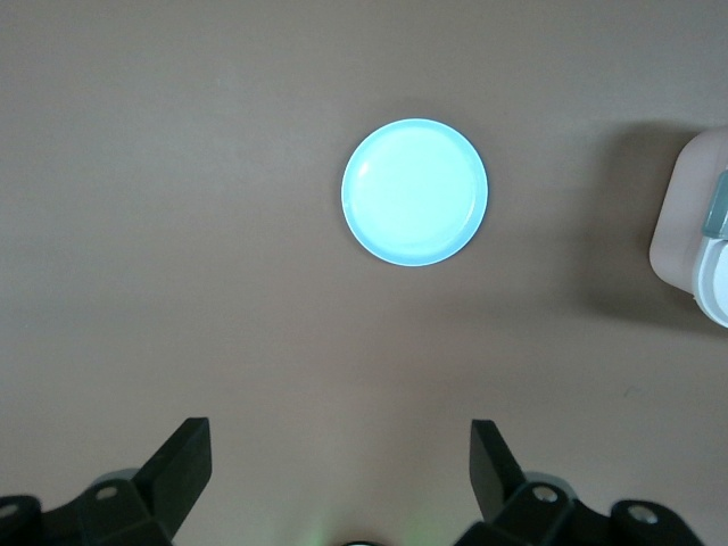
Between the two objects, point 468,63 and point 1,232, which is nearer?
point 468,63

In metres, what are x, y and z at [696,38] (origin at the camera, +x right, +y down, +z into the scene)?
(0.393, -0.287, 0.524)

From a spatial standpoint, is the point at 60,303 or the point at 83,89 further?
the point at 60,303

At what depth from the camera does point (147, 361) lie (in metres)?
0.655

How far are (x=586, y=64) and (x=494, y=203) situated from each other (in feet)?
0.650

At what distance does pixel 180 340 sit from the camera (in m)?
0.645

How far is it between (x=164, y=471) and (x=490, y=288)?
0.534m

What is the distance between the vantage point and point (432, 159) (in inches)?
22.20

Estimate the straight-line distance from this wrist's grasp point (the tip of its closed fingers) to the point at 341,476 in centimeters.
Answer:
56.5

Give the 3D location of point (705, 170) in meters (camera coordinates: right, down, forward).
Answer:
(0.364, -0.116, 0.470)

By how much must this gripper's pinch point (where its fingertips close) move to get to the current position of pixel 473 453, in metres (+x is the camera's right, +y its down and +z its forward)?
(0.045, -0.004, -0.019)

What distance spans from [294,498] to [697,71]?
2.641 ft

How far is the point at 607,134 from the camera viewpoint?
1.811 ft

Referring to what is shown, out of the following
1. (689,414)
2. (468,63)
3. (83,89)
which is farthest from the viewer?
(689,414)

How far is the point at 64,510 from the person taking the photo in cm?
10.7

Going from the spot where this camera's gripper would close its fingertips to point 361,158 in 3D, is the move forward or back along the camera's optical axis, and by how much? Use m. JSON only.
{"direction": "forward", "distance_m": 0.401}

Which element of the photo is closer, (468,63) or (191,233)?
(468,63)

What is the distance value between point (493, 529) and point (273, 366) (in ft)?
1.923

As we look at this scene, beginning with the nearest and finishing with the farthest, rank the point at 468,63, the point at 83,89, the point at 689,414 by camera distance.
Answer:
the point at 468,63 < the point at 83,89 < the point at 689,414

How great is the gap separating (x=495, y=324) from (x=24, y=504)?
572 millimetres

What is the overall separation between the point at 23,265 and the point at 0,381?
195 mm

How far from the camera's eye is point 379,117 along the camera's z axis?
0.565 metres

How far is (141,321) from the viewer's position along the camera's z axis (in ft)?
2.109

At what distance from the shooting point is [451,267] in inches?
23.59

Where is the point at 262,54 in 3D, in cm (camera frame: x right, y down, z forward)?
(-13.4, -28.5, 55.8)

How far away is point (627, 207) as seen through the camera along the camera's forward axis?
0.568 meters

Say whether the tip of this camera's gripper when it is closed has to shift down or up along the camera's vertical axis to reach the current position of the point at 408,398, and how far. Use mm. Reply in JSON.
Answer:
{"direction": "down", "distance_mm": 113}
